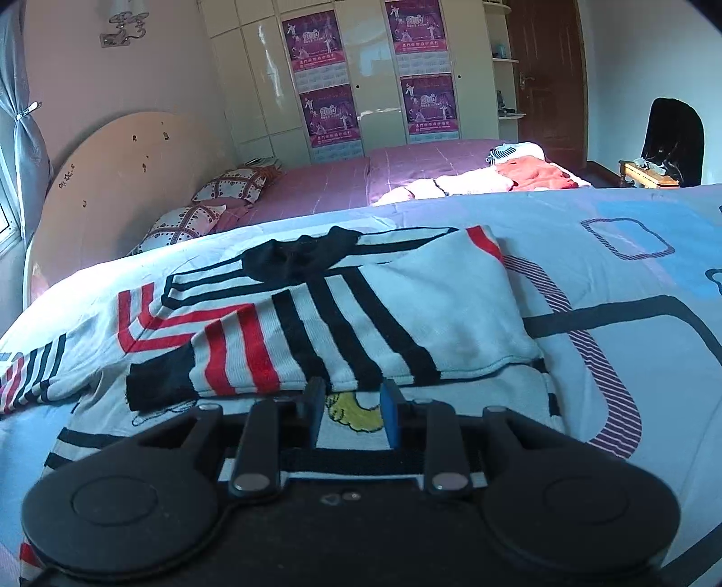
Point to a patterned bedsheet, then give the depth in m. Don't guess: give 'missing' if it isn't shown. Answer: (632, 280), 0.258m
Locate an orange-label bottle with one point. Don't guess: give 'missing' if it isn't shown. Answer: missing
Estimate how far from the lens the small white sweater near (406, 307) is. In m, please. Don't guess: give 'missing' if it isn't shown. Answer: 0.287m
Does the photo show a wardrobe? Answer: Yes
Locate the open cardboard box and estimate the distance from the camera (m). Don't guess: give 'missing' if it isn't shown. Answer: missing
